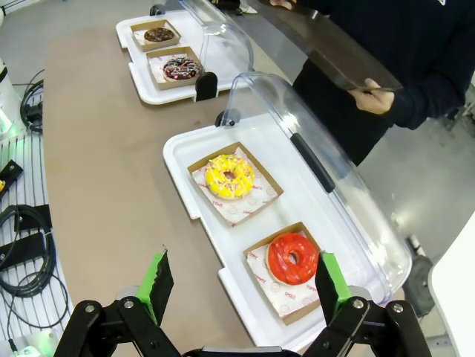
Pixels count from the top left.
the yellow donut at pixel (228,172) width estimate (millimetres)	95
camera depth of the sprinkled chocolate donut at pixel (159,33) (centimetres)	70.1
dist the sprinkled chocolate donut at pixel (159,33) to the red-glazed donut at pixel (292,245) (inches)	27.5
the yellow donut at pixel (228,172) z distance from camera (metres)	0.512
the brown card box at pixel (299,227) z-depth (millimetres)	481
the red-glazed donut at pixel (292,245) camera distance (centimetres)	45.2
